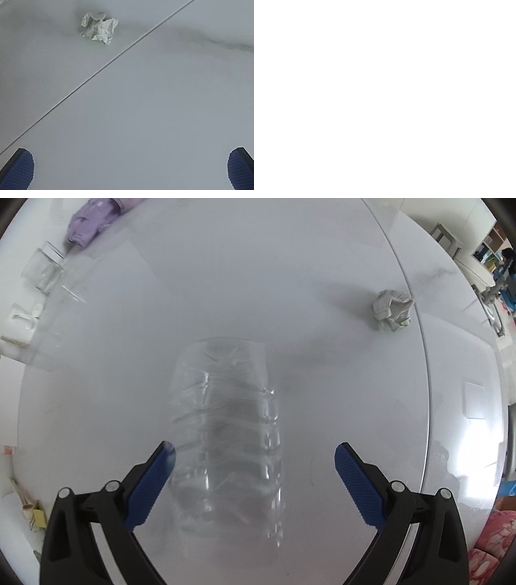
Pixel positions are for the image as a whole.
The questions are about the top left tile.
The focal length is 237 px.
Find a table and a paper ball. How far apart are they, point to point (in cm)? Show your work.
Table: at (169, 100), depth: about 24.5 cm
Paper ball: at (99, 28), depth: about 26.3 cm
Difference in the image plane: about 11.0 cm
Depth difference = 26.3 - 24.5 = 1.8 cm
Distance = sqrt(difference in the image plane^2 + depth difference^2) = sqrt(11.0^2 + 1.8^2) = 11.1 cm
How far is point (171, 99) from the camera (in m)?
0.245
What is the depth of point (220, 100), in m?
0.241
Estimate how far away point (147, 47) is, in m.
0.270
